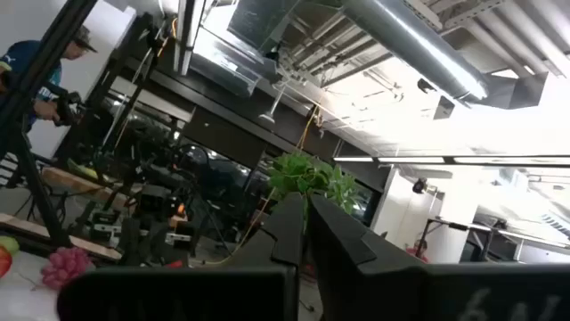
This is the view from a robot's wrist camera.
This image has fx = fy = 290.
Could you estimate how far point (233, 38) is from the camera?
=> 350 cm
closer to camera: point (517, 71) or point (138, 76)?
=> Point (517, 71)
Is point (285, 234) out past 17 cm from the camera?
=> Nope
Please tell me the depth of point (346, 105) as seen from the camera.
=> 398 cm
What's the z-distance of point (179, 107) from the camera?
=> 409 cm
